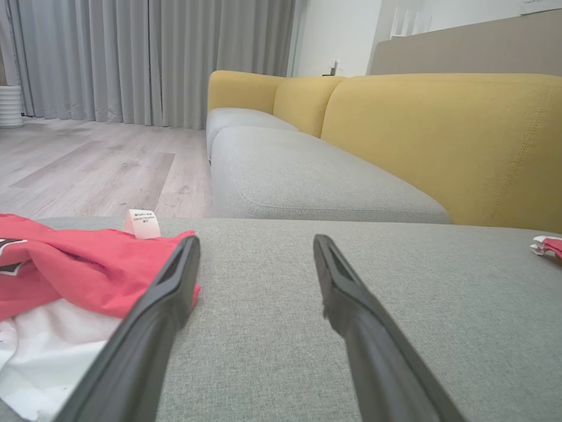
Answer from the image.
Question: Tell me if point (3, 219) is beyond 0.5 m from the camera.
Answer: No.

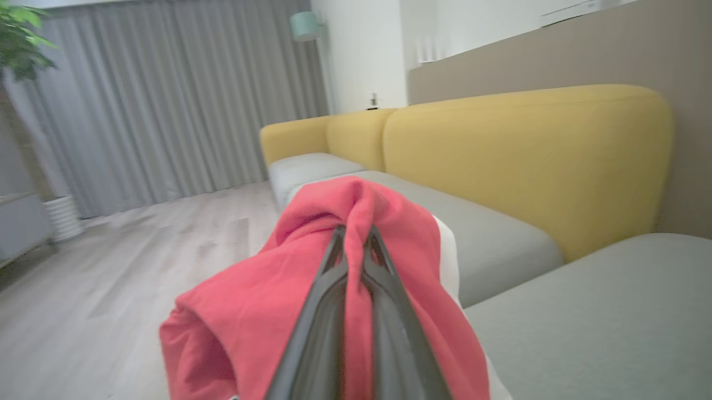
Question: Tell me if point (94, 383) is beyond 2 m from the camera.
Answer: No.

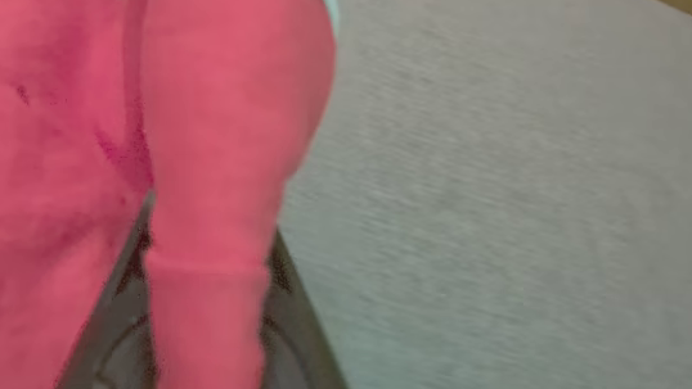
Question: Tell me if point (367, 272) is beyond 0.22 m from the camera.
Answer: No.

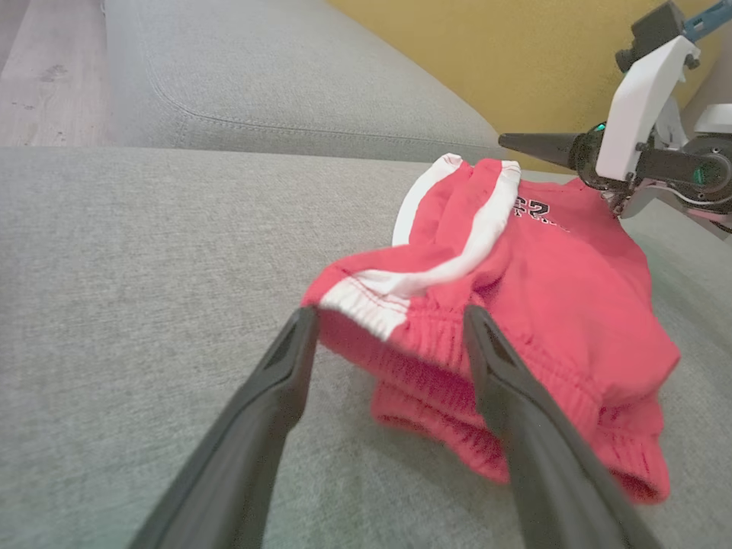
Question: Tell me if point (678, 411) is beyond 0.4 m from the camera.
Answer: No.

